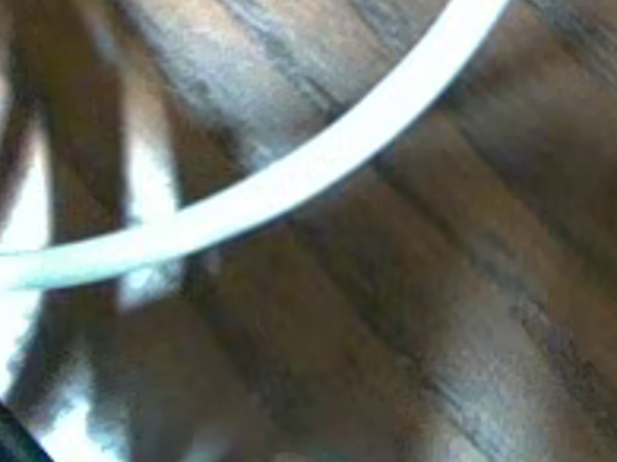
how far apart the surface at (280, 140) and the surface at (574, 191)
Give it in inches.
1.2
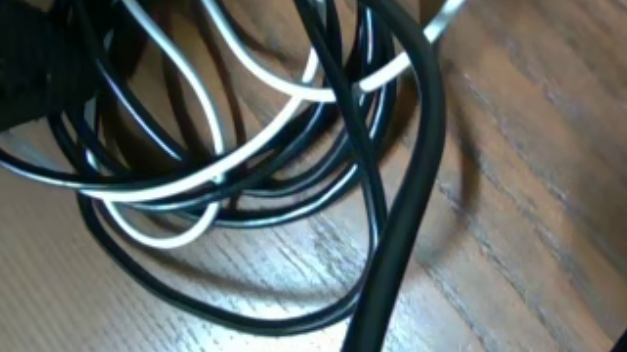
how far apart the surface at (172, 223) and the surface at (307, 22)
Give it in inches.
2.8
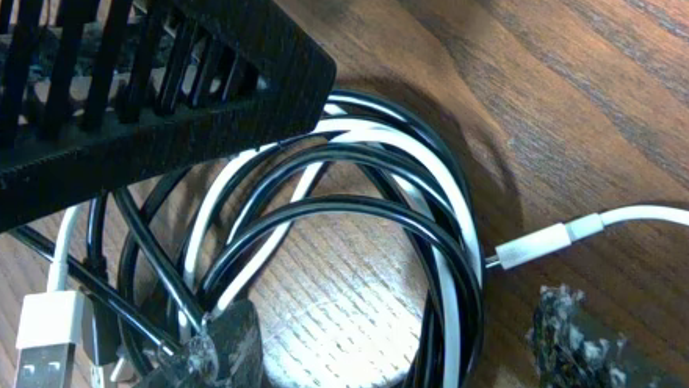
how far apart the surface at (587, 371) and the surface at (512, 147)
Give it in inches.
2.7
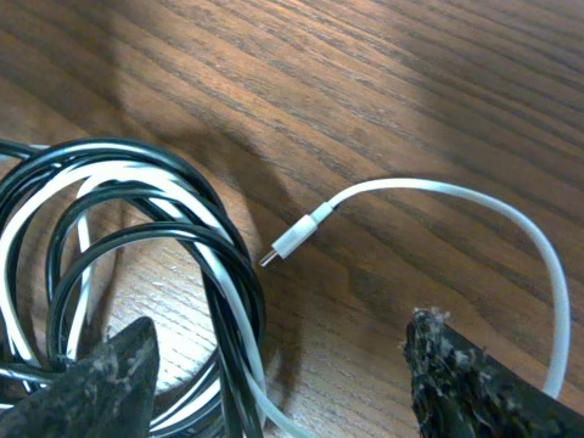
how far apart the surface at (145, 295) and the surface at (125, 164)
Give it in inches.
2.1
